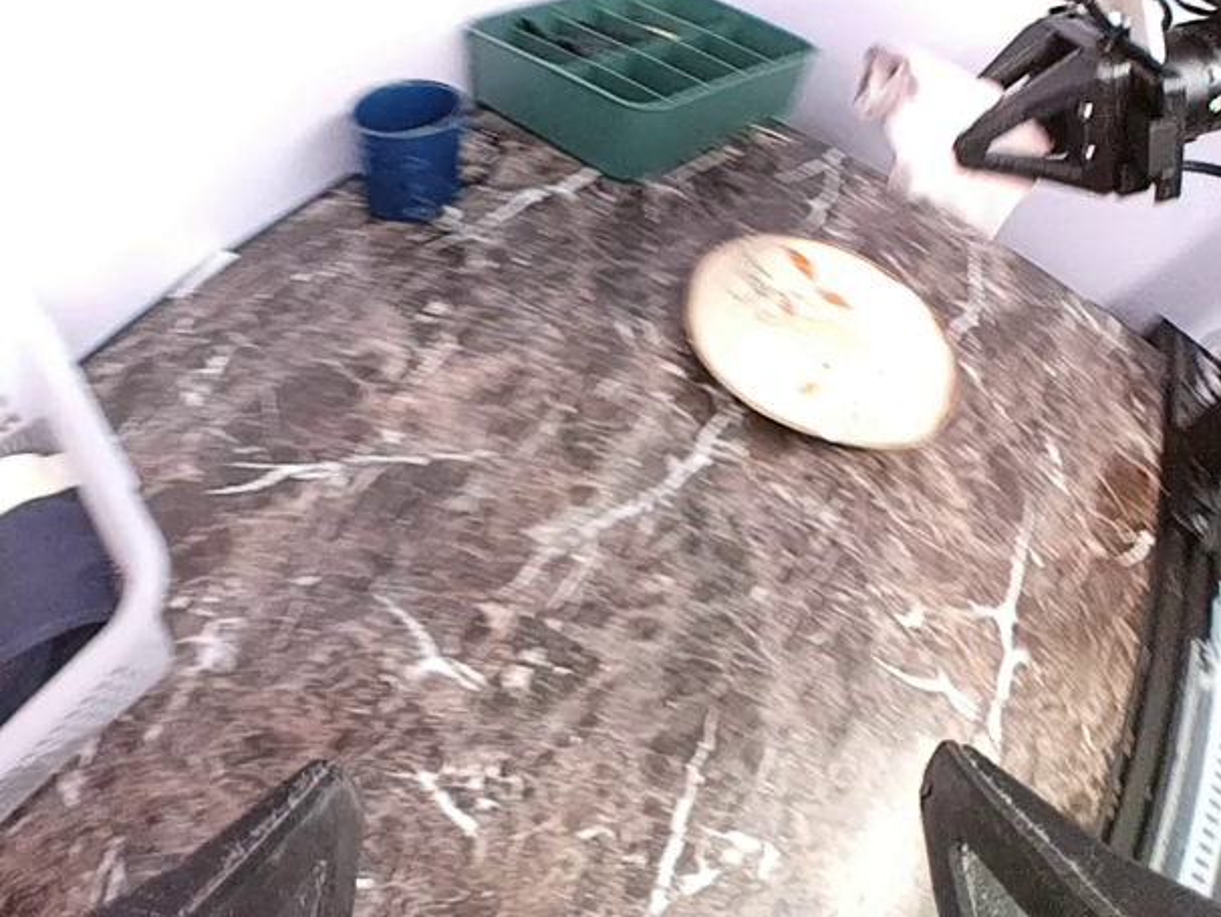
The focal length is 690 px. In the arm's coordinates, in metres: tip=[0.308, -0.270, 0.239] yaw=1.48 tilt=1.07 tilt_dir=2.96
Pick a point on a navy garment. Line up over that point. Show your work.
Navy garment: pixel (55, 565)
Going straight down, the gripper lands at: (559, 857)
Gap right in the image ≈ -0.276 m
Gap up in the image ≈ 0.098 m
Image right, in the arm's axes = (cos(yaw), sin(yaw)) = (cos(1.48), sin(1.48)) = (0.091, 0.996)
Image up, in the arm's axes = (-sin(yaw), cos(yaw)) = (-0.996, 0.091)
Move = gap right * image right + gap up * image up = -0.276 * (0.091, 0.996) + 0.098 * (-0.996, 0.091) = (-0.123, -0.266) m
Target = tip + move = (0.308, -0.270) + (-0.123, -0.266) = (0.185, -0.536) m
Length of the move = sqrt((-0.123)^2 + (-0.266)^2) = 0.293 m
Lined up before moving (within 0.02 m)? 0.293 >= 0.02, so no
